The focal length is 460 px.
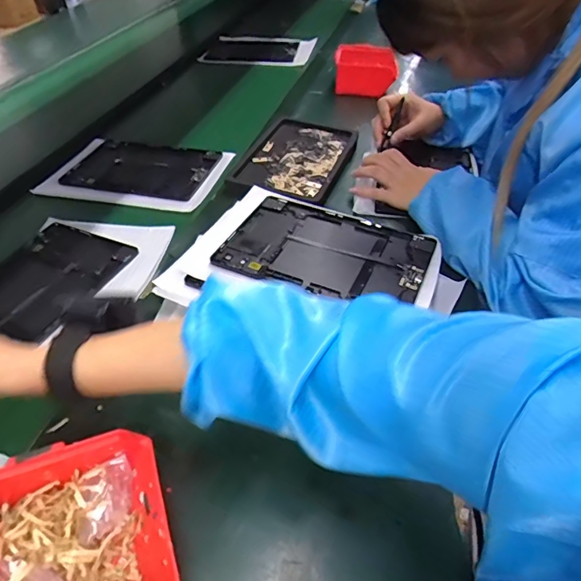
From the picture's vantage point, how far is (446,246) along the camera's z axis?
0.572m

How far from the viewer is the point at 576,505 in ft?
0.573

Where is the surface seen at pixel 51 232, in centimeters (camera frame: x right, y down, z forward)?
(-34.3, -8.3, 65.3)

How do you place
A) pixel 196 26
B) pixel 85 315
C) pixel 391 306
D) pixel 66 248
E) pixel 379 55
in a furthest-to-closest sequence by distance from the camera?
pixel 196 26 > pixel 379 55 > pixel 66 248 > pixel 85 315 > pixel 391 306

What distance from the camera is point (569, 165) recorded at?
46.7 centimetres

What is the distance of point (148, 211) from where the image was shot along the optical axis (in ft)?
2.260

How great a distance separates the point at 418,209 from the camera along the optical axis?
60.8 centimetres

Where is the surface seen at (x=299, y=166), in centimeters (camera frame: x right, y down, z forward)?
(1.4, -20.1, 73.8)

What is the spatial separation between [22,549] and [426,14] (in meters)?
0.622

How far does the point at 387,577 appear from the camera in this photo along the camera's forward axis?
13.49 inches

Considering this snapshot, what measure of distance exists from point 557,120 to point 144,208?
1.800 ft

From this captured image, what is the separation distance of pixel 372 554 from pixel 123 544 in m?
0.193

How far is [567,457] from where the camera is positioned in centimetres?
17.9

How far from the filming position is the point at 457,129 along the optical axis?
775mm

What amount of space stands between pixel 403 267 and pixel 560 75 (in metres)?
0.293

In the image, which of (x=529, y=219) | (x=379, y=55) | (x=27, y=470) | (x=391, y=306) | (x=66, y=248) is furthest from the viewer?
(x=379, y=55)

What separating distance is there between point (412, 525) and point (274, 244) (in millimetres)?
337

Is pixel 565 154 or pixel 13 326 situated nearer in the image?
pixel 565 154

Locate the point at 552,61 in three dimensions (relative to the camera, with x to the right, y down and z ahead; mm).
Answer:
(321, -280, 557)

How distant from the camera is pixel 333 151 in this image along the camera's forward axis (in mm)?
782

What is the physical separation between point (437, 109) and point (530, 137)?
0.270m

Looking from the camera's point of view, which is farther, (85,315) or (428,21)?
(428,21)

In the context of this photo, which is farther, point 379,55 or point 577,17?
point 379,55
